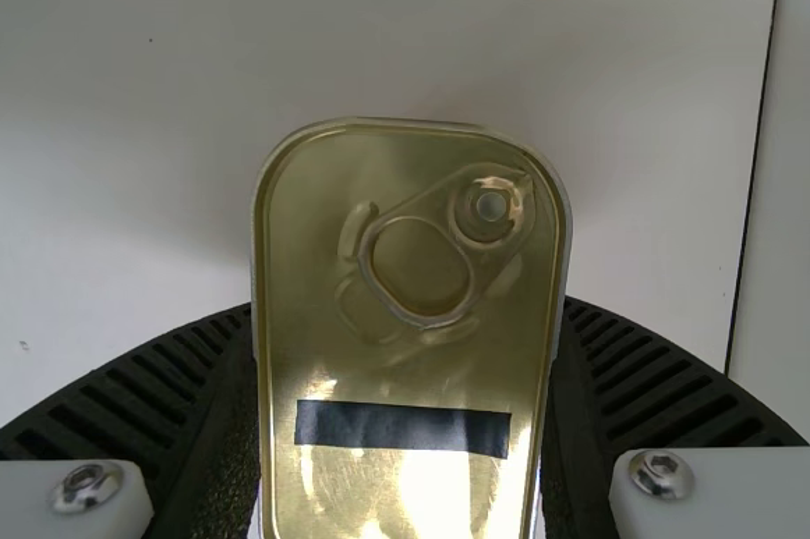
### what length is the dark strip @ 326,422
Report lengths in centimeters. Use a full sentence.
The longest visible dimension of the dark strip @ 326,422 is 3.8 cm.

### Q: distance between the dark strip @ 326,422 and the gold tin @ 413,238 (centimeters)? Use a full sentence.
The actual distance between the dark strip @ 326,422 and the gold tin @ 413,238 is close to 3.6 cm.

